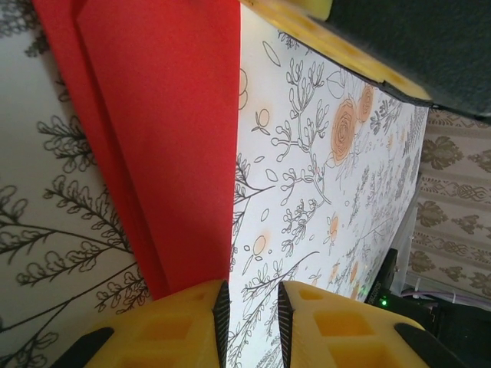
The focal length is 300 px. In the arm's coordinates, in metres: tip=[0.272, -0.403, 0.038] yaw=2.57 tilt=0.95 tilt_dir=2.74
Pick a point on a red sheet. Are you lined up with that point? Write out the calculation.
Red sheet: pixel (149, 67)
Where the gripper would land if lowered straight down: (221, 278)
Gap right in the image: about -0.018 m
Gap up in the image: about 0.067 m
Image right, in the arm's axes = (cos(yaw), sin(yaw)) = (cos(2.57), sin(2.57)) = (-0.841, 0.541)
Image up, in the arm's axes = (-sin(yaw), cos(yaw)) = (-0.541, -0.841)
Move = gap right * image right + gap up * image up = -0.018 * (-0.841, 0.541) + 0.067 * (-0.541, -0.841) = (-0.021, -0.066) m
Goal = tip + move = (0.272, -0.403) + (-0.021, -0.066) = (0.251, -0.469) m
Length of the move = sqrt((-0.021)^2 + (-0.066)^2) = 0.069 m
Lined up (within 0.02 m)? 0.069 >= 0.02, so no
